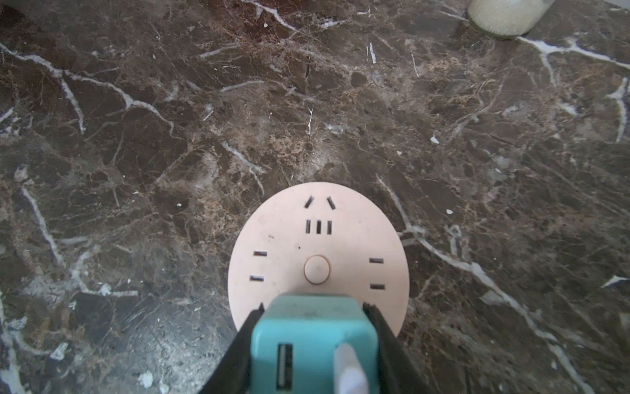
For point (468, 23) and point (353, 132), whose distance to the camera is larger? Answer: point (468, 23)
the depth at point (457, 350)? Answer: 13.1 cm
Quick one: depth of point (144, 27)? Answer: 24.9 cm
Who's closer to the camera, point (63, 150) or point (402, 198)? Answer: point (402, 198)
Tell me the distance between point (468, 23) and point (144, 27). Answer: 35.2 cm
